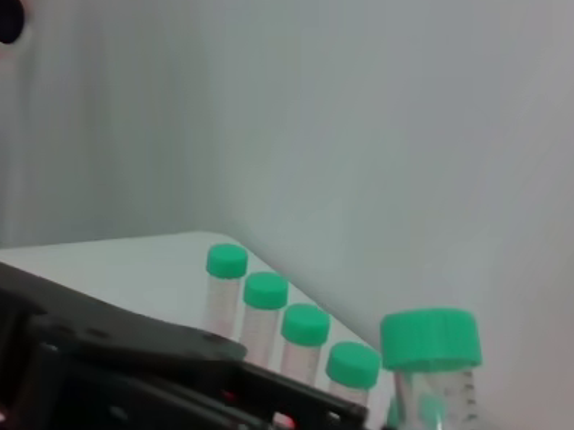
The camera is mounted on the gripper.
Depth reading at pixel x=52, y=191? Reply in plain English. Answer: About 1099mm from the camera.
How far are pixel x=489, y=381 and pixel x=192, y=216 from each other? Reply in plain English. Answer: Just about 361mm.
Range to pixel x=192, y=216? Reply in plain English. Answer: 822mm from the camera.
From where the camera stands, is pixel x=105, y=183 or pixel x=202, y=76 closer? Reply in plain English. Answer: Pixel x=202, y=76 is nearer.
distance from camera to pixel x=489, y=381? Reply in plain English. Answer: About 546mm.
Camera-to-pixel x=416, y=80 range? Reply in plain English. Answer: I'd say 568mm.
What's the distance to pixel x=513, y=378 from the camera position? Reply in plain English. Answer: I'd estimate 530mm.
